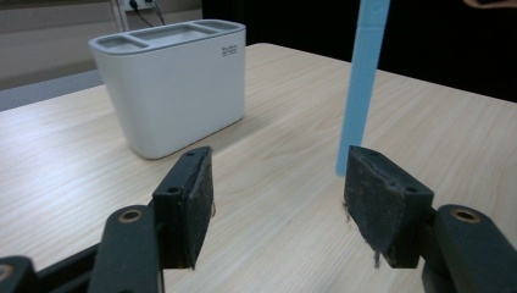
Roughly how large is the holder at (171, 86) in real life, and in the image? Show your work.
Real size ≈ 14.2 cm
Opposite edges: (112, 101), (245, 74)
Size in the image = sqrt((245 - 112)^2 + (101 - 74)^2) = 136 px
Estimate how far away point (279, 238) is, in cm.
20.2
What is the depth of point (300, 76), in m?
0.48
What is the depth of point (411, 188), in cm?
7.1
